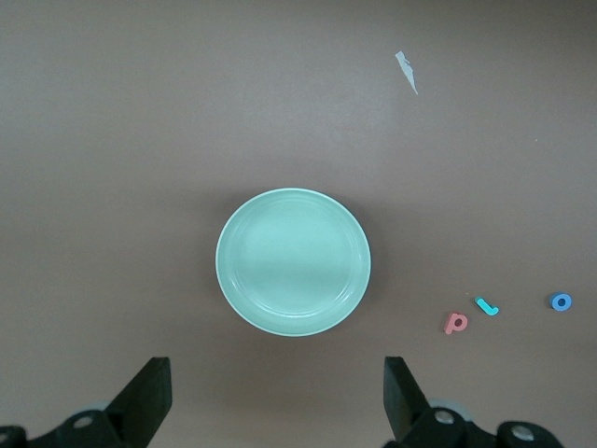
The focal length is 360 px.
Are you pointing at the green plate @ (294, 261) closely enough that the miss is under 23 millimetres?
yes
How far must I push the gripper forward so the fingertips line up with the green plate @ (294, 261)?
Something like 318 millimetres.
